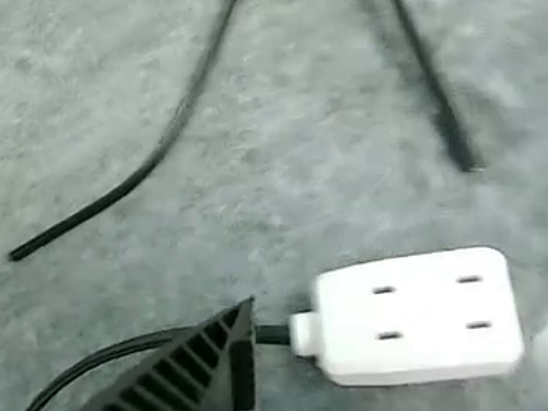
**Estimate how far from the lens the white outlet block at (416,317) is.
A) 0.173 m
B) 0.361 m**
A

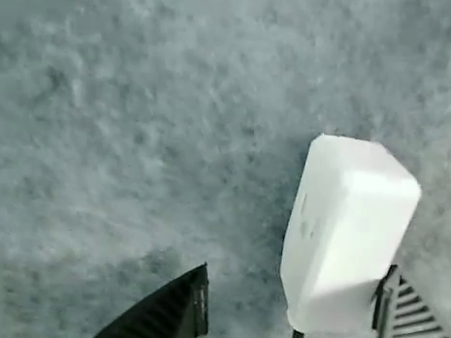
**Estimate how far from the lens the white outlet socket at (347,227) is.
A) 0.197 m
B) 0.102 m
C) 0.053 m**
B

